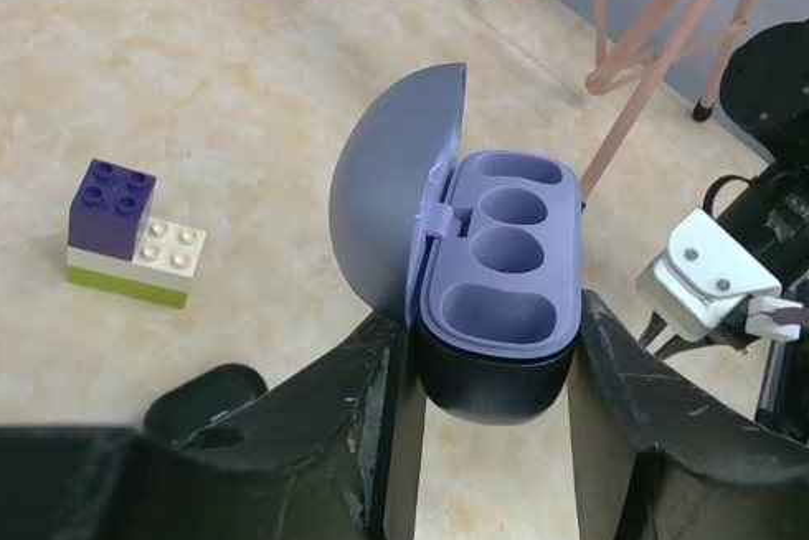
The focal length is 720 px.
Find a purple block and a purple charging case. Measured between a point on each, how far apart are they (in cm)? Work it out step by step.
Purple block: at (109, 207), depth ≈ 35.2 cm
Purple charging case: at (454, 232), depth ≈ 12.8 cm
Difference across the image ≈ 18.4 cm
Depth difference = 35.2 - 12.8 = 22.4 cm
Straight-line distance = √(difference across the image² + depth difference²) = √(18.4² + 22.4²) = 29.0 cm
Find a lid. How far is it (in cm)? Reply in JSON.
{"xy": [397, 161], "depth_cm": 11.8}
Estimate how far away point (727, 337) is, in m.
0.358
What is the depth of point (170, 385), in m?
0.392
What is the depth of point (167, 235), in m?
0.398
